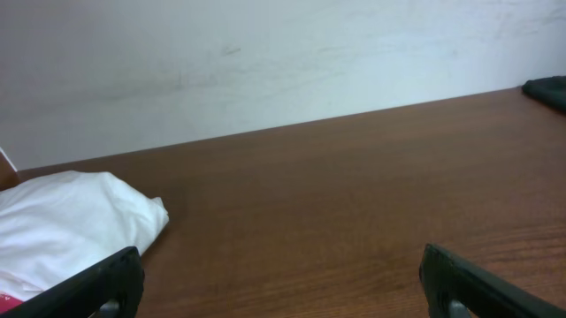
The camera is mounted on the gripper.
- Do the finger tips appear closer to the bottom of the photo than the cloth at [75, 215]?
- yes
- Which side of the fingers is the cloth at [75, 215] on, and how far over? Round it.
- left: 23 cm
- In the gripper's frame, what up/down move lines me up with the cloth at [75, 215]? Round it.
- down: 12 cm
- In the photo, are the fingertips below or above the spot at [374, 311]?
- above
